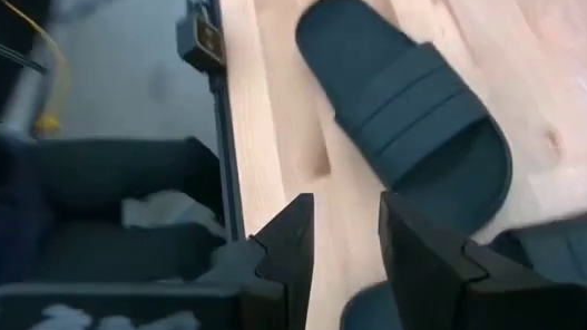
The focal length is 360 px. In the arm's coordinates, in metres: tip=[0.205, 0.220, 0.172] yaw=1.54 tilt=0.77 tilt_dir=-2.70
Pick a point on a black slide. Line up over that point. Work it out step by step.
Black slide: pixel (413, 117)
Going straight down, the gripper lands at: (421, 238)
Error right in the image ≈ 0.008 m, ignoring height (the point only appears left of the landing spot because of the viewpoint)
Error up in the image ≈ 0.074 m
Image right, in the arm's axes = (cos(yaw), sin(yaw)) = (cos(1.54), sin(1.54)) = (0.031, 1.000)
Image up, in the arm's axes = (-sin(yaw), cos(yaw)) = (-1.000, 0.031)
Move = error right * image right + error up * image up = 0.008 * (0.031, 1.000) + 0.074 * (-1.000, 0.031) = (-0.074, 0.010) m
Target = tip + move = (0.205, 0.220) + (-0.074, 0.010) = (0.131, 0.230) m
Length of the move = sqrt((-0.074)^2 + 0.010^2) = 0.075 m
Already lined up (within 0.02 m)? 0.075 >= 0.02, so no
